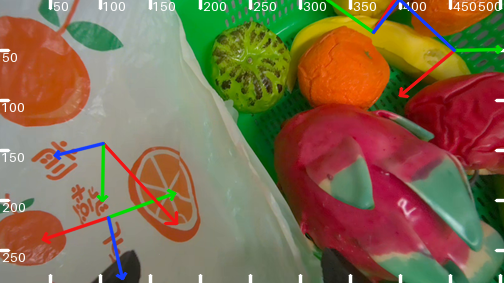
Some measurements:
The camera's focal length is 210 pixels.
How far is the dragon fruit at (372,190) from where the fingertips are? 8.0 centimetres
